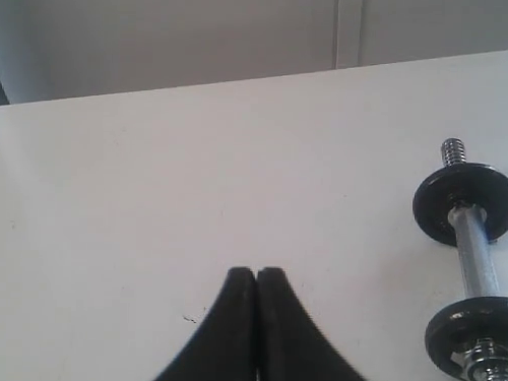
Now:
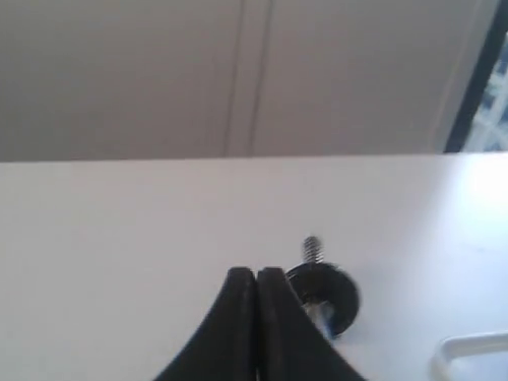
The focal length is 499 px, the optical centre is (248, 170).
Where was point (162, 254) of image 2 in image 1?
[286, 170]
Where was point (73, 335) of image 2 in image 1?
[211, 250]
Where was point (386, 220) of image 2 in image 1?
out of view
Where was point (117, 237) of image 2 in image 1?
[239, 156]
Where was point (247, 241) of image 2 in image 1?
[374, 150]
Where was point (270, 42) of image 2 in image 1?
out of view
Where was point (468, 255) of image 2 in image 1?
out of view
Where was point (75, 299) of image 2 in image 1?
[208, 217]
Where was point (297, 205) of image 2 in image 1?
[427, 108]
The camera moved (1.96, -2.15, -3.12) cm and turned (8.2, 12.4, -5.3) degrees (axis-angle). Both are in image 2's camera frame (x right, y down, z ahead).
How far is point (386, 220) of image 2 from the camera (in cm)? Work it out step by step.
In image 1: out of view, so can't triangulate
Depth by eye ≈ 77.2 cm
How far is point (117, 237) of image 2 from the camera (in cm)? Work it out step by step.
In image 1: (239, 156)
Lens distortion: small
Corrected for the turn = (239, 156) rotated by (-8.2, -12.4, 5.3) degrees = (126, 223)
Shift in y = 223 - 237 = -14 px
Pixels from centre = 223 - 170 = 53 px
Depth = (focal length * move down - pixels from centre * move ahead) / shift = (499 * (-2.15) - 53 * (-3.12)) / (-14) = (-1072.85 - (-165.36)) / (-14) = -907.49 / (-14) = 64.8 cm
